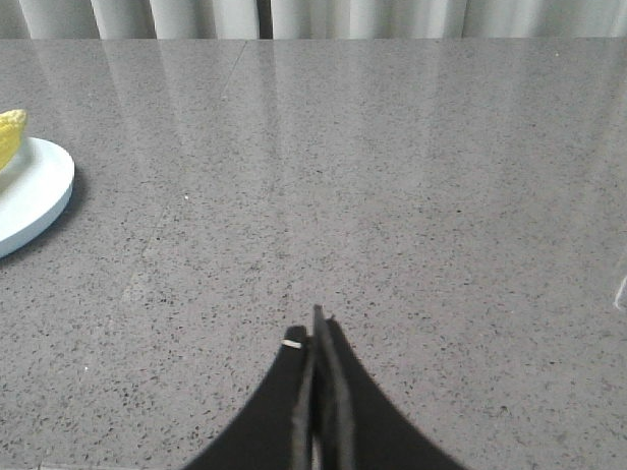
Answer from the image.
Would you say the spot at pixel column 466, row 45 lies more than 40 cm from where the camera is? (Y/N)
Y
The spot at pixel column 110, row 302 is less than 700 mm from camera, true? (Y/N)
Y
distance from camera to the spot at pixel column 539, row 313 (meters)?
0.312 m
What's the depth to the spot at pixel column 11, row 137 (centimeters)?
43.1 cm
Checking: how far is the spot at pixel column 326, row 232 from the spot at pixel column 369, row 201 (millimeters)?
54 mm
